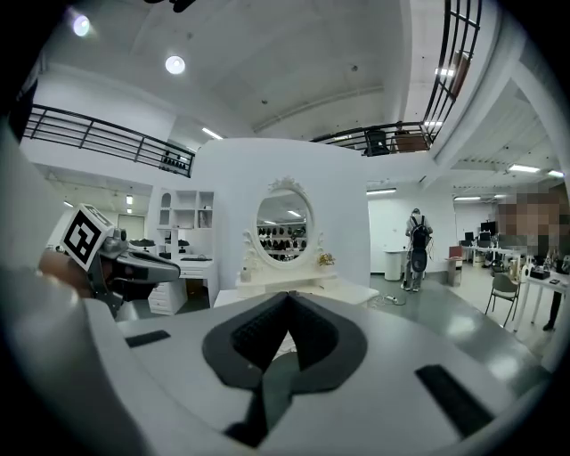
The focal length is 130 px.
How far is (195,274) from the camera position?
4.990ft

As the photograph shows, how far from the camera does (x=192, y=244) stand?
238.7cm

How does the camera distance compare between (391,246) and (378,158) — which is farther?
(391,246)

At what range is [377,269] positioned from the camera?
3.332 metres

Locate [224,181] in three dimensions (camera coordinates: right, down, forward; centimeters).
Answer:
(-118.0, -84.6, 228.9)

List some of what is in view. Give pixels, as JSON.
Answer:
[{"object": "mirror", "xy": [283, 223]}]

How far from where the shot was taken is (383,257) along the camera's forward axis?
10.651 feet

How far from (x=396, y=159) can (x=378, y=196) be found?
4.167 feet

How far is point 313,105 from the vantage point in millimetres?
3952

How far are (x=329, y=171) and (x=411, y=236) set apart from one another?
6.953 ft

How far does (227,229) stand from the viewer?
2.108m

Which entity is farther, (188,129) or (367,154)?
(188,129)

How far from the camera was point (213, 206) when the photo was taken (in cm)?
201.1

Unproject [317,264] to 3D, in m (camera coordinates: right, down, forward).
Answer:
(0.231, 0.306, 1.048)

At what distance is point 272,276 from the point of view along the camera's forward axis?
0.946 metres

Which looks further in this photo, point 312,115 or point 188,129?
point 312,115

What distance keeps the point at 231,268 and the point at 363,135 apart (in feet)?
13.397

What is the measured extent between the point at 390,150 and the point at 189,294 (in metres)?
5.218
